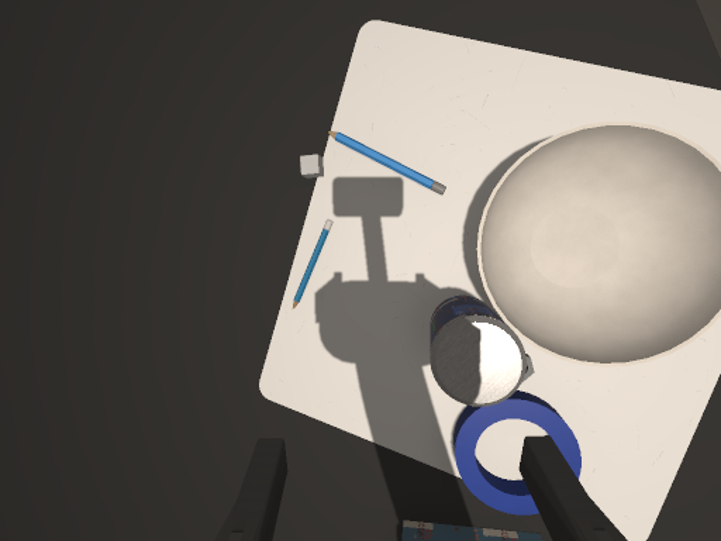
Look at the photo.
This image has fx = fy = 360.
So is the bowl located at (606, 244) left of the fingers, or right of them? Right
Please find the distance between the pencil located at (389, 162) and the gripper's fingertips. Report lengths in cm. 31.7 cm
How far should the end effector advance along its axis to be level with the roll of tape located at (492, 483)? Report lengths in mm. 191 mm
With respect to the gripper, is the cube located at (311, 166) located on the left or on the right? Left
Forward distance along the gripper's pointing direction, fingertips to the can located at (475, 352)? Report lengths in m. 0.146 m
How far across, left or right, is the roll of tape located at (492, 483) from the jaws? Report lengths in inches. Right: 4.7 in
